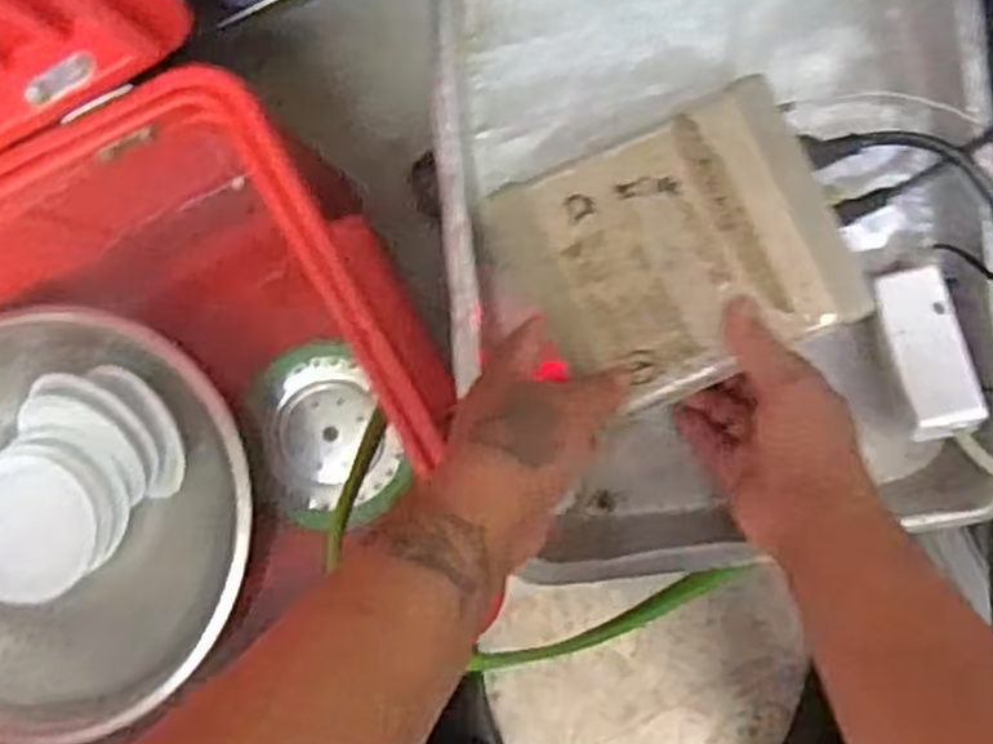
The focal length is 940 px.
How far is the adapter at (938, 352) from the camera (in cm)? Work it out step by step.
Edges: (898, 269), (955, 439)
Actual size ≈ 10.3 cm
Size in pixels = √((955 - 898)² + (439 - 269)²) = 179 px
Distance from the camera = focal length × actual size / size in pixels = 940 × 10.3 / 179 = 54.1 cm
